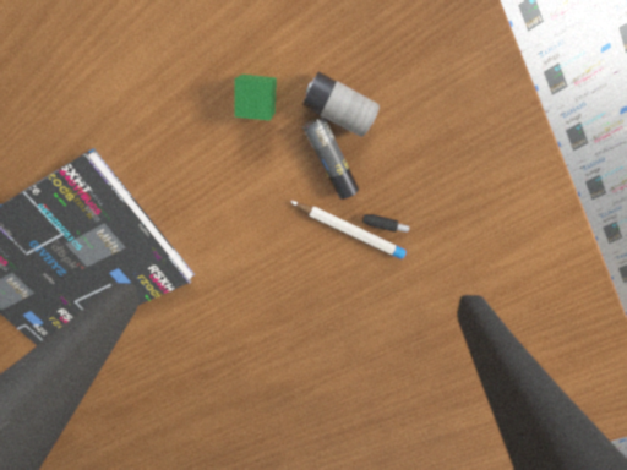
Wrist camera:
the block seen at (255, 97) distance to camera	271 millimetres
the battery seen at (331, 157) z-depth	297 millimetres
distance from the pencil seen at (352, 230) to the plug seen at (383, 223)	28 millimetres
